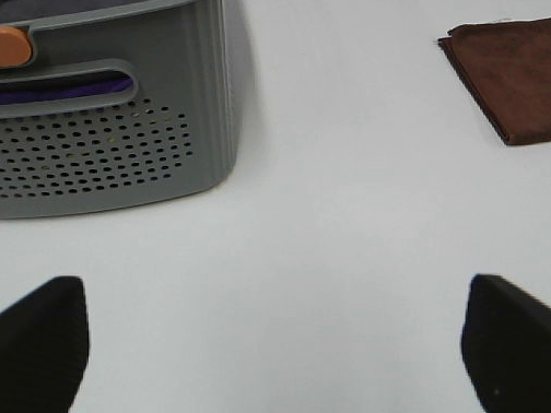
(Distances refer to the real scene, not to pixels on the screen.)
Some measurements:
Point column 311, row 203 lies at a distance from point column 308, row 117 of about 9.8 cm.
Comparing how far point column 540, row 19 and point column 155, row 174 are from the camera, the farther is point column 540, row 19.
The vector from point column 540, row 19 to point column 315, row 98 has a length of 26.5 cm.
